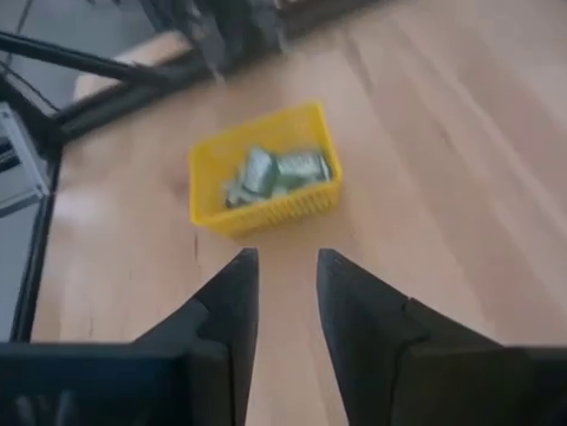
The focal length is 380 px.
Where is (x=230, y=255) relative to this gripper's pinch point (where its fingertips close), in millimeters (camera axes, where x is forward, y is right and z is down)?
(301, -58, 27)

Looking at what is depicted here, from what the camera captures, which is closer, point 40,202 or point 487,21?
point 487,21

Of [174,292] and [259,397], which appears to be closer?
[259,397]

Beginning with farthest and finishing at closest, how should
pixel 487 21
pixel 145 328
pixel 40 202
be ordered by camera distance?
pixel 40 202 > pixel 487 21 > pixel 145 328

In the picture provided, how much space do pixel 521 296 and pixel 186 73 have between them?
51.6cm

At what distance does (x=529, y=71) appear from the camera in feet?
1.382

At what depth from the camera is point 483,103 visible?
0.417m

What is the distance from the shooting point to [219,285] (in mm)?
80

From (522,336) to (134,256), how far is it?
392 mm

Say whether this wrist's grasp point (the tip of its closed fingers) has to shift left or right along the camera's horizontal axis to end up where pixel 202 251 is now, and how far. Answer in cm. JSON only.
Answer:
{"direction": "left", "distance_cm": 9.2}

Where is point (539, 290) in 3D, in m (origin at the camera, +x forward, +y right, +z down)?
(0.311, 0.197, 0.060)

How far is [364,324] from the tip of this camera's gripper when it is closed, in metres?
0.039

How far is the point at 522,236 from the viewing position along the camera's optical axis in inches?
13.24

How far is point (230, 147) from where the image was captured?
0.436 metres

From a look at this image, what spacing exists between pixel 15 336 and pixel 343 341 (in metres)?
0.504

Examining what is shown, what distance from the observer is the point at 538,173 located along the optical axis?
36.1 centimetres

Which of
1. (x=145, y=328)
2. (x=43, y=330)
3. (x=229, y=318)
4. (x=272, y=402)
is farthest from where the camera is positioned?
(x=43, y=330)

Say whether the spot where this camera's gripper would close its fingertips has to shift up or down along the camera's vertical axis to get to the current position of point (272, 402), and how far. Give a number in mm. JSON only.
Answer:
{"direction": "down", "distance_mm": 142}

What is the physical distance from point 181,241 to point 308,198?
0.168m

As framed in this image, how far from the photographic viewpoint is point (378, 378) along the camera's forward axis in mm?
69

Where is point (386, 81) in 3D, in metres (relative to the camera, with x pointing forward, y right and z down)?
(0.475, 0.124, -0.160)

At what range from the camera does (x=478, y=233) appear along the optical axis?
348mm

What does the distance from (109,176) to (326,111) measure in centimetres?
32.6

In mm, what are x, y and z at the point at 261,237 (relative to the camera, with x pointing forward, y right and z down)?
(411, -25, 26)

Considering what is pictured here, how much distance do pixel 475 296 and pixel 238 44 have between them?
0.449m

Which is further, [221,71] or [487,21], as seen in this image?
[221,71]

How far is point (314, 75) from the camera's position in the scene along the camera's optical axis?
0.521m
